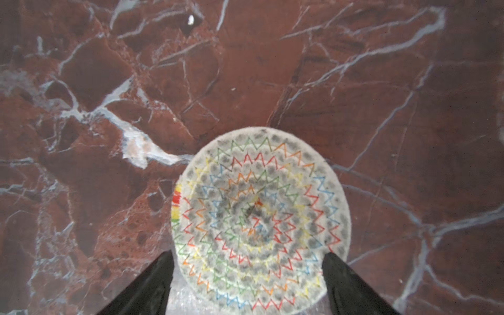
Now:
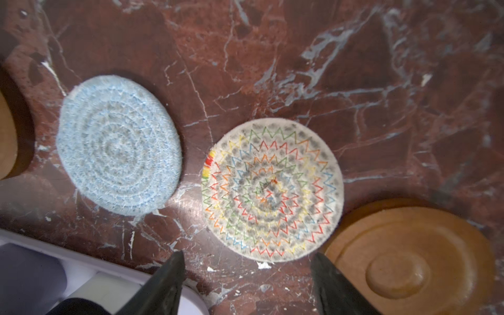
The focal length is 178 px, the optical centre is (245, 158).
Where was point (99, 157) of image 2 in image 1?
out of view
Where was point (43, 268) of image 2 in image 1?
out of view
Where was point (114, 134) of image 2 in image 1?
out of view
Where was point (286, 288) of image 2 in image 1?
out of view
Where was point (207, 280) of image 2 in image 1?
out of view
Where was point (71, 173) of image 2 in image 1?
out of view
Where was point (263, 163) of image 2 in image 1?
moved
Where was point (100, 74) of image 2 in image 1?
out of view
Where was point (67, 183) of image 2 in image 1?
out of view
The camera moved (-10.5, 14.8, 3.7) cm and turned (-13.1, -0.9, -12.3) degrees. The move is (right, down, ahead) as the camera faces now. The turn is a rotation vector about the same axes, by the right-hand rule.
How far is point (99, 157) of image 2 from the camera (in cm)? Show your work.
In image 1: out of view, so can't triangulate
Depth by eye ≈ 14.4 cm
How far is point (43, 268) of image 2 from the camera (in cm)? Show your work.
In image 1: out of view, so can't triangulate
Depth by eye ≈ 17.6 cm
